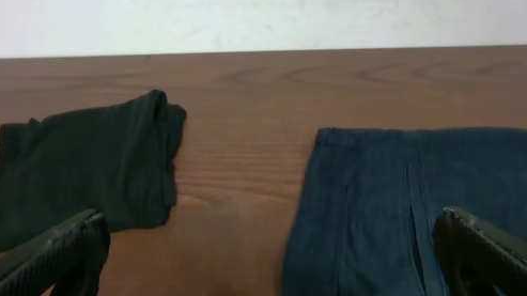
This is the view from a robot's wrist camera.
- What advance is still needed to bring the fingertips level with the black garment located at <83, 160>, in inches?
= 8
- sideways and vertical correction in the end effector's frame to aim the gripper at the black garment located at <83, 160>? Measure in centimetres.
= 19 to the left, 13 down
